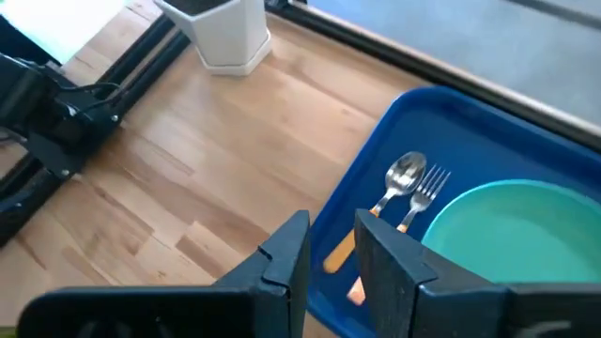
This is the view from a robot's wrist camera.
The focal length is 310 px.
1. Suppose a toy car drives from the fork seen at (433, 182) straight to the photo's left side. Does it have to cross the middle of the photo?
yes
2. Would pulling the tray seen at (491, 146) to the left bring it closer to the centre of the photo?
yes
